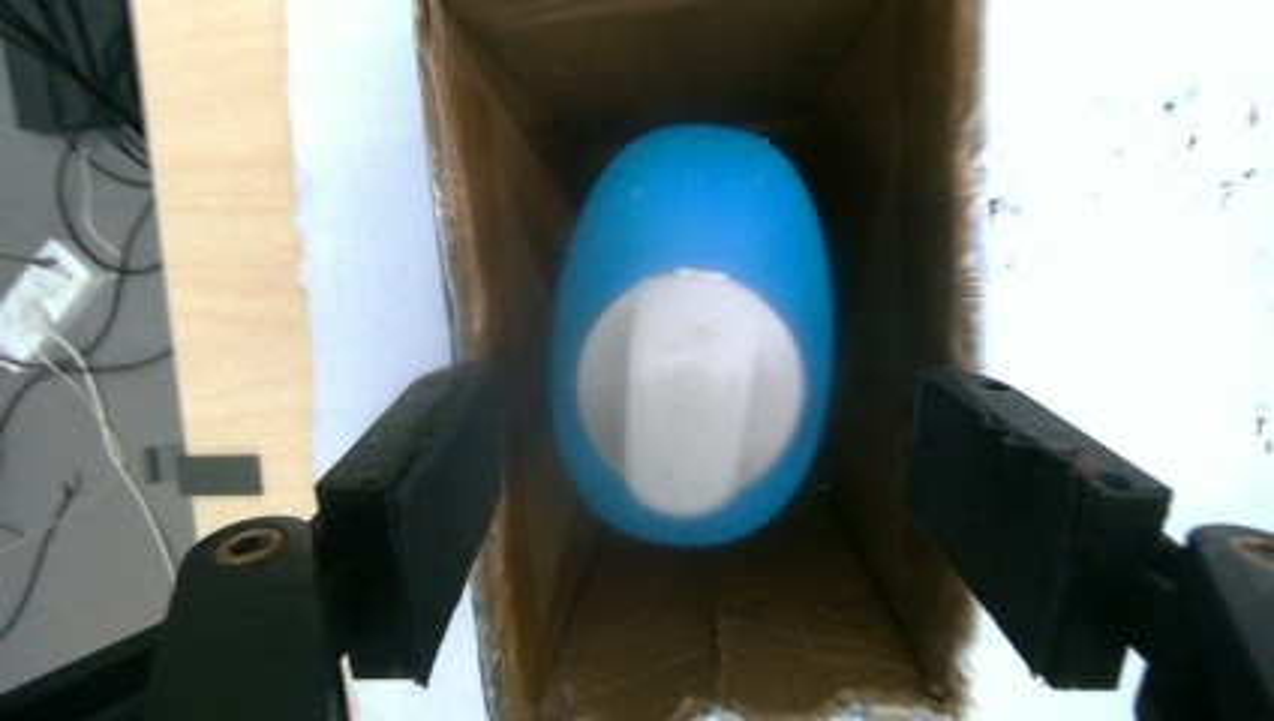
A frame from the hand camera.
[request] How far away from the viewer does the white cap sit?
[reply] 92 mm
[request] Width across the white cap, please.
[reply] 33 mm
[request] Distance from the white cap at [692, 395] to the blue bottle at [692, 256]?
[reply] 29 mm
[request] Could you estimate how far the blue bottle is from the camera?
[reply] 111 mm
